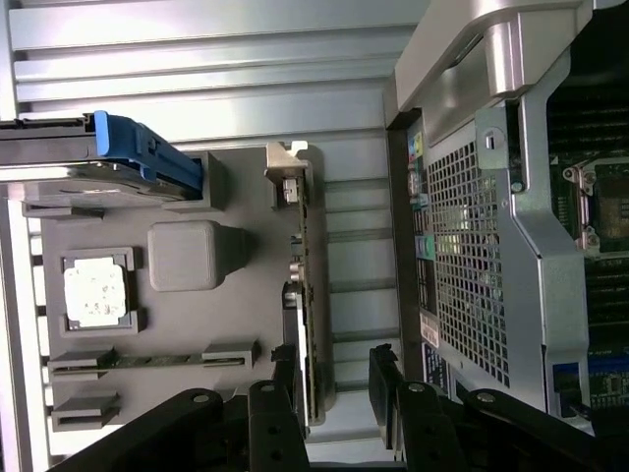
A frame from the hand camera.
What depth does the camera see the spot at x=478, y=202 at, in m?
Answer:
approximately 0.182 m
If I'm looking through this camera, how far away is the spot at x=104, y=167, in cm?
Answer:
approximately 15.4 cm
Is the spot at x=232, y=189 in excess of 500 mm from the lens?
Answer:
no
